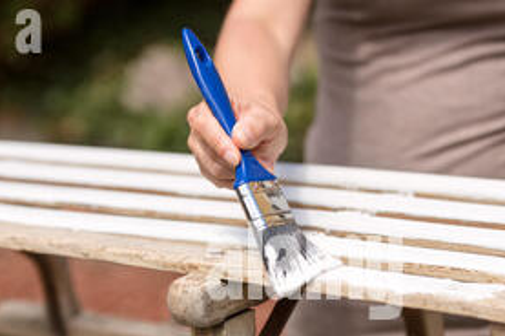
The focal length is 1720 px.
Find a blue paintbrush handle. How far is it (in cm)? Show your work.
Position in the image: (219, 105)
Opposite edges: (185, 30), (256, 179)
Size in pixels = √((256 − 185)² + (179 − 30)²) = 165 px
Physical size ≈ 13.2 cm
Depth = focal length × physical size / size in pixels = 1720 × 13.2 / 165 = 137.6 cm
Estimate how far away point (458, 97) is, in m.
1.75
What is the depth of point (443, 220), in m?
1.44
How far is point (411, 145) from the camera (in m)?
1.76
